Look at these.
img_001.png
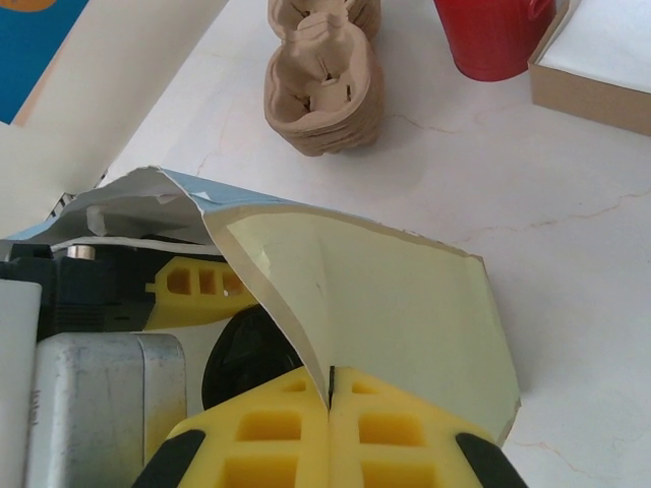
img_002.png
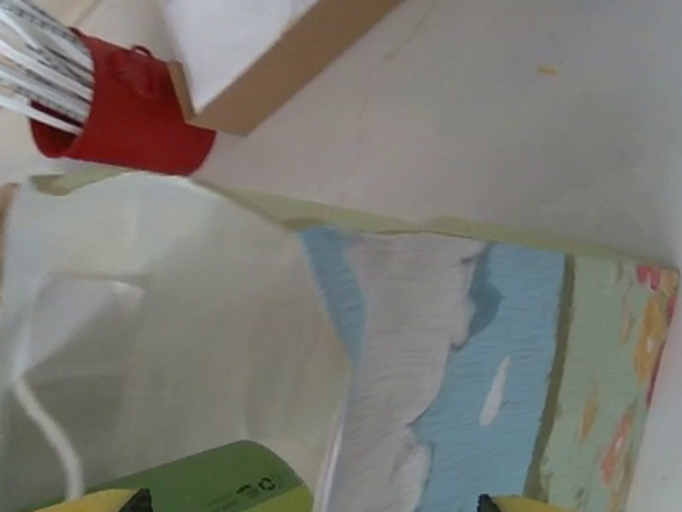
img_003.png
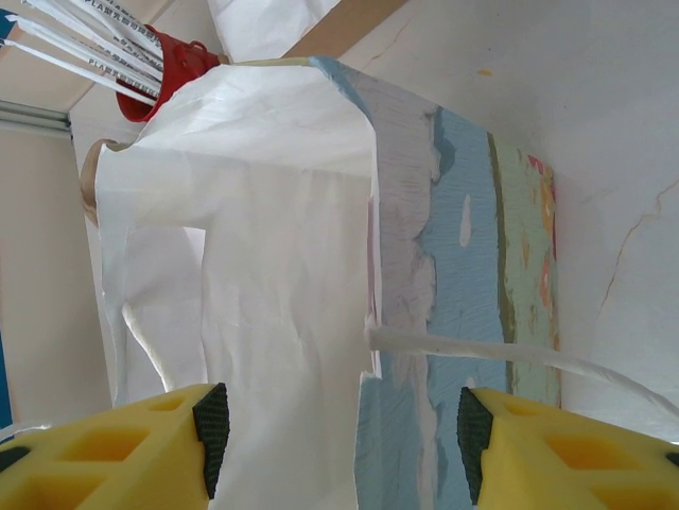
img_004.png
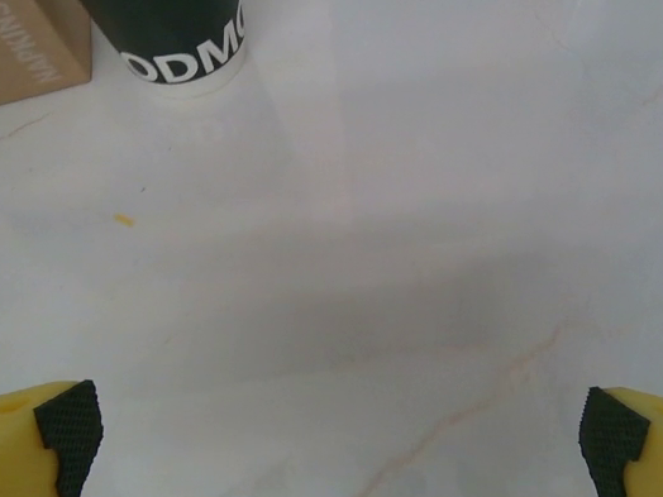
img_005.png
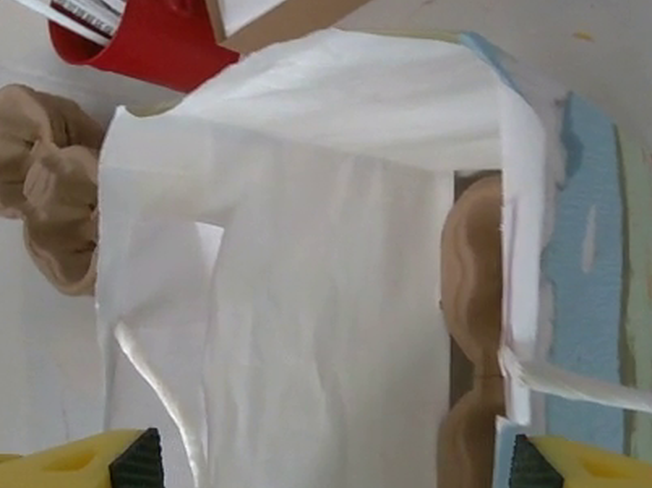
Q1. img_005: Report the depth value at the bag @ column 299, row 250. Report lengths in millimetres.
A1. ~269 millimeters

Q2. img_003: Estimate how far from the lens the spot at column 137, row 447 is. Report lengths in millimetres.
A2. ~68 millimeters

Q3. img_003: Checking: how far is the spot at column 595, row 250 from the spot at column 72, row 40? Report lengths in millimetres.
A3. ~509 millimeters

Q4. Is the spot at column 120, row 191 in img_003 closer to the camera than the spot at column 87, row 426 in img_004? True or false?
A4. False

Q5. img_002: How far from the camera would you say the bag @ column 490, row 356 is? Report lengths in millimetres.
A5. ~174 millimeters

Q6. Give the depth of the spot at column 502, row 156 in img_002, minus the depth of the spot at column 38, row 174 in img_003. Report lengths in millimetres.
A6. -439 millimeters

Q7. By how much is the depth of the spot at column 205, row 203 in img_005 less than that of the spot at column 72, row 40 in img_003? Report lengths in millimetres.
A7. 187 millimeters

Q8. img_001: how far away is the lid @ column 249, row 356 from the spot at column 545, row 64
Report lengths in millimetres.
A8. ~299 millimeters

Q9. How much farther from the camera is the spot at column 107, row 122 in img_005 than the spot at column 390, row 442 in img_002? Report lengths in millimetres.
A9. 475 millimeters

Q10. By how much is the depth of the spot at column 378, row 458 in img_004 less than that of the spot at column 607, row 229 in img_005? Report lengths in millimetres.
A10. 34 millimeters

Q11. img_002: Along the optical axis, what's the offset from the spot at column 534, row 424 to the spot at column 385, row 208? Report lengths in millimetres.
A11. ~224 millimeters

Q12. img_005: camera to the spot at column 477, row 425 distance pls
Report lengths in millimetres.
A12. ~350 millimeters

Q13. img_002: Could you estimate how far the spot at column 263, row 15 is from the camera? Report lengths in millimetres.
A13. ~438 millimeters

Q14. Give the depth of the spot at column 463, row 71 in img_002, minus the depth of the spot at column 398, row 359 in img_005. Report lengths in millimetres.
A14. 65 millimeters

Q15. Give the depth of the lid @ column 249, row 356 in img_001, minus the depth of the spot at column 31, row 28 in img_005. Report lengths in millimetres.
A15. -535 millimeters

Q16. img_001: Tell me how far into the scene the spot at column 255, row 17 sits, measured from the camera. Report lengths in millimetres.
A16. ~586 millimeters

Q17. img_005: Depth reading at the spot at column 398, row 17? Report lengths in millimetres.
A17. ~435 millimeters

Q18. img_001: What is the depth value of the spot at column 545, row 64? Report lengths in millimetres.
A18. ~299 millimeters

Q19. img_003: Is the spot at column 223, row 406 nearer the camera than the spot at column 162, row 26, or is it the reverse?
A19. The spot at column 223, row 406

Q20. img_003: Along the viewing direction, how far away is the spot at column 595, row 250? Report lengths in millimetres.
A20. ~290 millimeters

